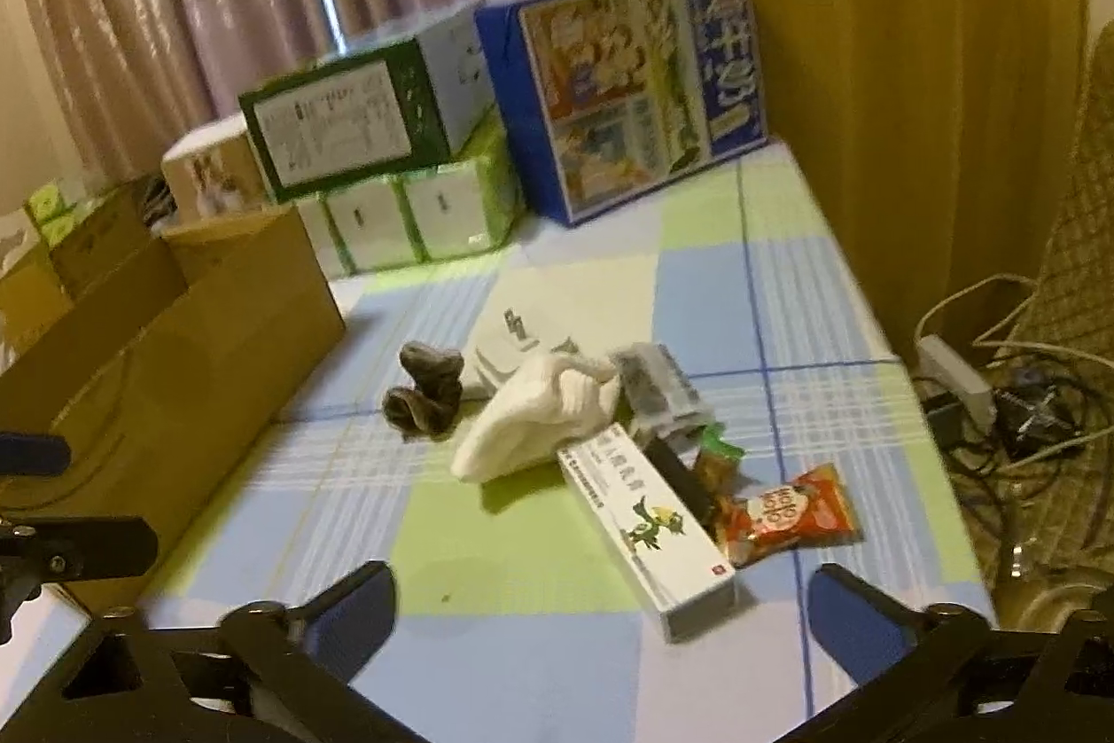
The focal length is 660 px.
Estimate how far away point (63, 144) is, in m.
1.48
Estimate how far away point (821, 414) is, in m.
0.39
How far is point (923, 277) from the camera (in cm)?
87.2
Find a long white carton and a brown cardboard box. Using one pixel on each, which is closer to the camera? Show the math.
Long white carton: pixel (679, 571), depth ≈ 29.0 cm
Brown cardboard box: pixel (161, 375), depth ≈ 37.7 cm
Compare the depths: 29.0 < 37.7
Answer: long white carton
